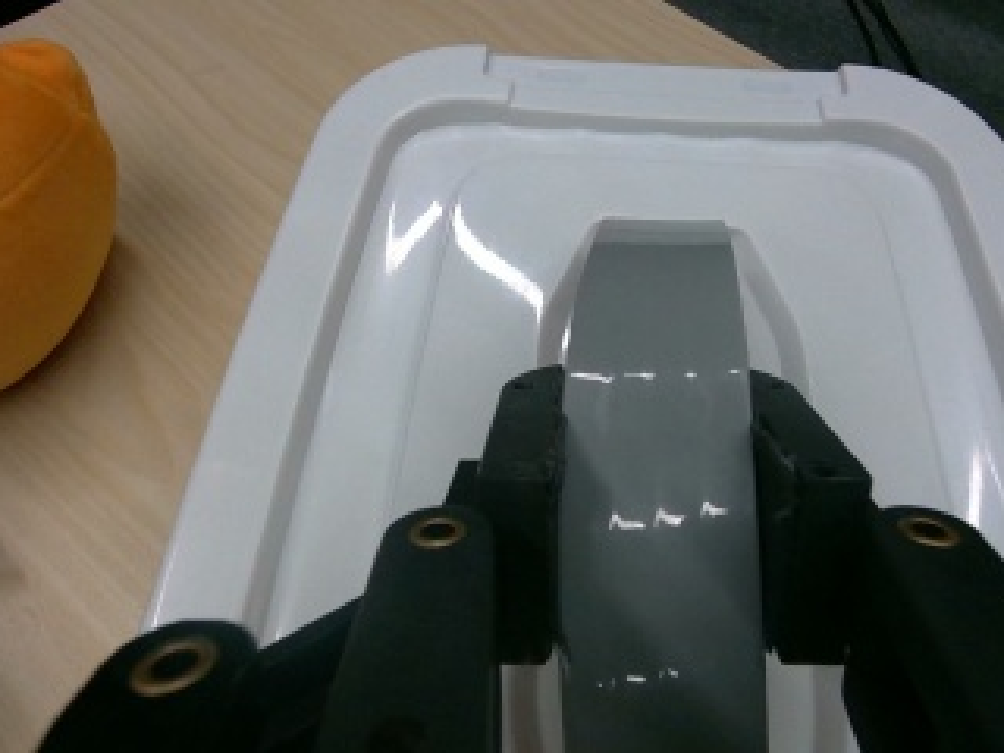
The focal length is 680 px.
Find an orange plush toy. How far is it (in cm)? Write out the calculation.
Pixel: (17, 164)
Opposite edges: (17, 45), (17, 378)
Size in the image = 378 - 45 = 333 px
True size ≈ 12.0 cm
Depth = focal length · true size / size in the image = 680 · 12.0 / 333 = 24.5 cm
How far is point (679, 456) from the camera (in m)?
0.091
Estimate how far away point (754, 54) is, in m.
0.383
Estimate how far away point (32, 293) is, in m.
0.235
